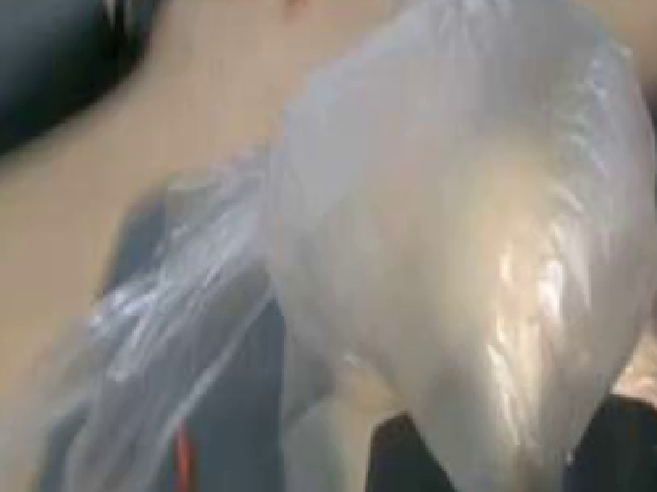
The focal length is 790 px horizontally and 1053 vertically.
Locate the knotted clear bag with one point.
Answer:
[473, 233]

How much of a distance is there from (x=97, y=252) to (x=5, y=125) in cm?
8.4

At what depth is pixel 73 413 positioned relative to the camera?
0.191m

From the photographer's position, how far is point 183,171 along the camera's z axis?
274mm

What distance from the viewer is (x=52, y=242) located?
25.8 cm

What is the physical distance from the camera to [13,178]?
11.76 inches

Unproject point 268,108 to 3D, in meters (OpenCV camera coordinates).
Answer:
(-0.021, -0.037, 0.298)

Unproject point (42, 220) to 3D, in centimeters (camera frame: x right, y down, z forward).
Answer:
(-9.1, -0.6, 27.0)

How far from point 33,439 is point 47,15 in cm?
18.4

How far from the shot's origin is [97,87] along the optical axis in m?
0.329

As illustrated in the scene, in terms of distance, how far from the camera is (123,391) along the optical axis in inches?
7.56

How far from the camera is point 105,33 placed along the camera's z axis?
340mm

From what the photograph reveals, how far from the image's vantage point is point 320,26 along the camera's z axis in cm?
34.7

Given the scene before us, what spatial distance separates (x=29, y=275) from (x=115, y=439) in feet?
0.265
